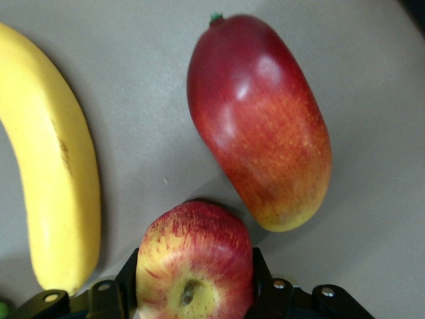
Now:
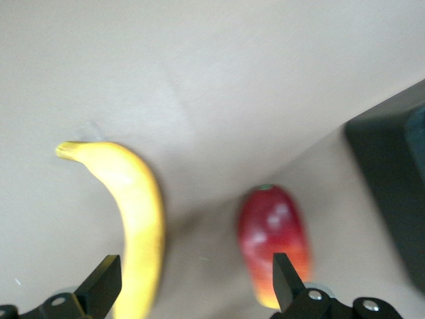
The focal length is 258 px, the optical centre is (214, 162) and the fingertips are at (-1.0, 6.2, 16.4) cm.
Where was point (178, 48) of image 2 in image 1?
out of view
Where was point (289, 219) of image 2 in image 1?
[276, 70]
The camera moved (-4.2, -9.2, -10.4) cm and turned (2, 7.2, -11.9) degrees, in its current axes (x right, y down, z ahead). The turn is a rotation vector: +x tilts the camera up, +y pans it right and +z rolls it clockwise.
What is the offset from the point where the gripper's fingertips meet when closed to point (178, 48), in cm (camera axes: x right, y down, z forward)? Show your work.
In image 1: out of view, so can't triangulate
Depth by eye: about 25.2 cm
Right of the camera = (x - centre x) * depth / focal length = (178 - 214) * 25.2 / 258 = -3.5 cm
Down from the camera = (y - centre y) * depth / focal length = (48 - 162) * 25.2 / 258 = -11.1 cm
Offset = (right, down, depth) - fingertips = (-3.5, -11.1, 25.2) - (-1.0, 6.2, 16.4) = (-2.5, -17.3, 8.8) cm
Is that point where the fingertips would close? no
